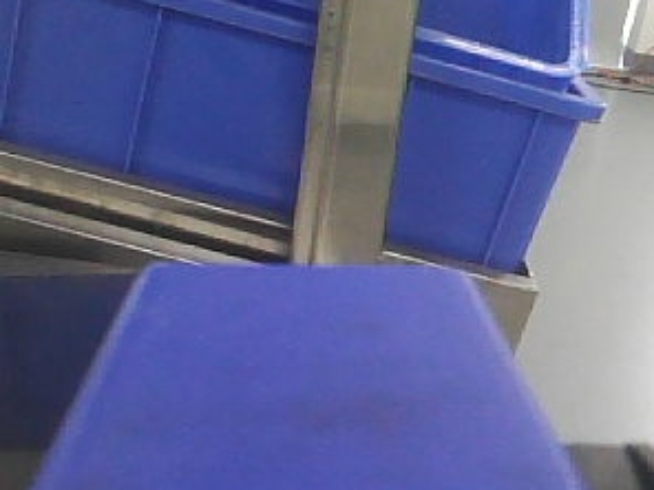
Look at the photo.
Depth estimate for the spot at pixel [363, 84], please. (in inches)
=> Approx. 29.3 in
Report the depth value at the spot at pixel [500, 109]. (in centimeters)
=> Approx. 82.8 cm
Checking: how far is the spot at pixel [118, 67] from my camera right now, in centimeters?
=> Approx. 81.3 cm
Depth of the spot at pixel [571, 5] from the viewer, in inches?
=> Approx. 35.2 in
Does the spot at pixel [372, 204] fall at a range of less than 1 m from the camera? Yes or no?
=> Yes
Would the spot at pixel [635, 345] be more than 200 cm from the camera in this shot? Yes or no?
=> Yes
